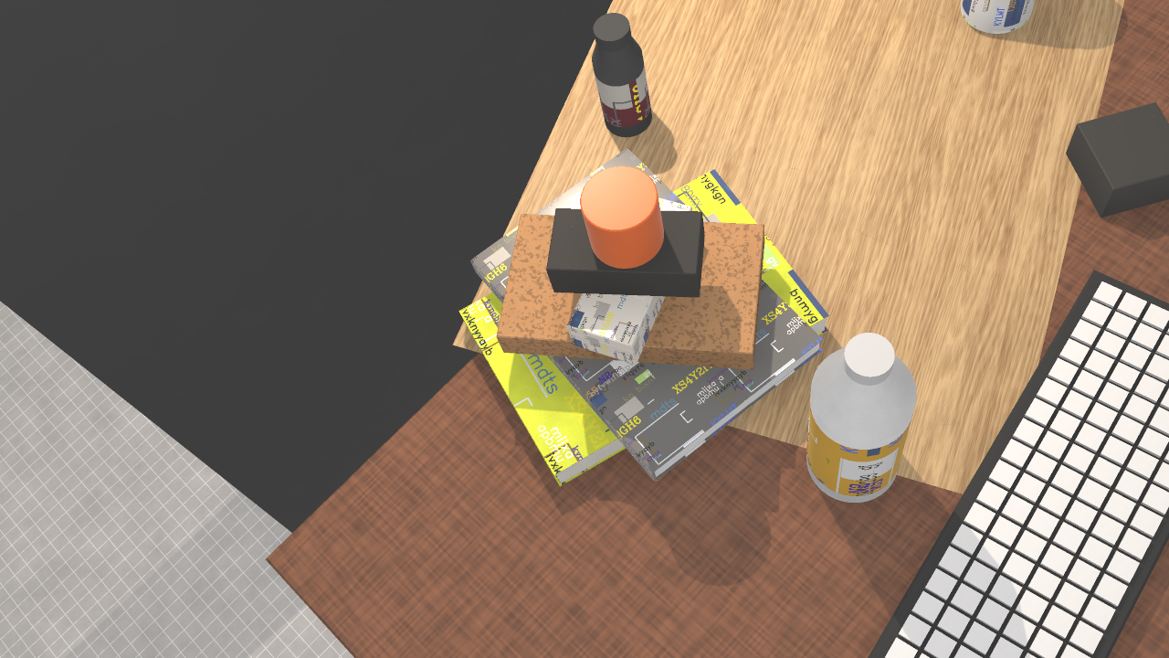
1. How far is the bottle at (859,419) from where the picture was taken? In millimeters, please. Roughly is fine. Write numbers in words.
seven hundred twenty-four millimetres
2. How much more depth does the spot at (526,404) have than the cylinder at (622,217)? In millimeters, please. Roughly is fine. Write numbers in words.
one hundred thirty-two millimetres
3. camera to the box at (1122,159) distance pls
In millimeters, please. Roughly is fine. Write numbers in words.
eight hundred ninety-four millimetres
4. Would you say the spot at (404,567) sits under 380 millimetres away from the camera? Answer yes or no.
no
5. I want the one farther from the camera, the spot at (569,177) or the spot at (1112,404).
the spot at (569,177)
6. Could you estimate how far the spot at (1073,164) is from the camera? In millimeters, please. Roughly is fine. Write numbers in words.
nine hundred forty-two millimetres
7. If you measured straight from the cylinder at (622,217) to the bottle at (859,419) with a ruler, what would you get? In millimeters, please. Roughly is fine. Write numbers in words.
two hundred two millimetres
